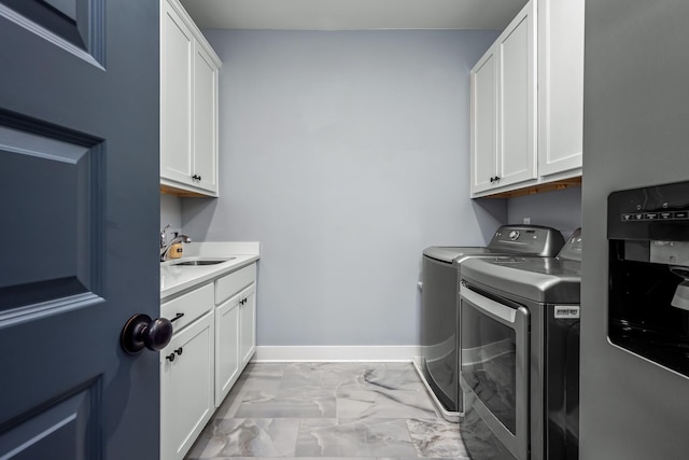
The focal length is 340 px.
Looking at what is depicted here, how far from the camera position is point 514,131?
2041 mm

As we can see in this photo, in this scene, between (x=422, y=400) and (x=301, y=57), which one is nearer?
(x=422, y=400)

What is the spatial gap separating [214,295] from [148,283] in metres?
1.23

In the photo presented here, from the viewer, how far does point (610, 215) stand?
2.02 feet

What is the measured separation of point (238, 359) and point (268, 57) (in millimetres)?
2285

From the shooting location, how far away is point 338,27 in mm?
2652

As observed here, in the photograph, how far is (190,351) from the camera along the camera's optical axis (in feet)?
4.90

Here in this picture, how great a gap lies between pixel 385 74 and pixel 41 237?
2.71 meters

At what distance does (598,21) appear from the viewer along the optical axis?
657mm

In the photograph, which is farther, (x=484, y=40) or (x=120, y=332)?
(x=484, y=40)

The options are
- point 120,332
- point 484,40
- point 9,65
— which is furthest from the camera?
point 484,40

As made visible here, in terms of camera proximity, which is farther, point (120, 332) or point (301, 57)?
point (301, 57)

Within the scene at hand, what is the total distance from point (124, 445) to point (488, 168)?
2.45m

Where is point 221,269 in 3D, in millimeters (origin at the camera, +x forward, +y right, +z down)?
(1827, -670, 216)

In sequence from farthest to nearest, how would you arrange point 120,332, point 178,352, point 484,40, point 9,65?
point 484,40 > point 178,352 > point 120,332 > point 9,65

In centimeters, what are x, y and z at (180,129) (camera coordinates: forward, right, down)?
(201, -98, -60)

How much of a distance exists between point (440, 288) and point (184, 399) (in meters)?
1.47

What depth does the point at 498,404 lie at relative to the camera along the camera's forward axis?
1312 millimetres

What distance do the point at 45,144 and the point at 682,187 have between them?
871 mm

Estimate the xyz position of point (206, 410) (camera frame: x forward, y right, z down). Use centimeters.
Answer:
(169, -69, 91)

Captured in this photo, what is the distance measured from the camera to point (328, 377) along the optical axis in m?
2.44

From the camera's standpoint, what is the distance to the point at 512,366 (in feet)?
3.96

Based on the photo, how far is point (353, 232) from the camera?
2.74 metres
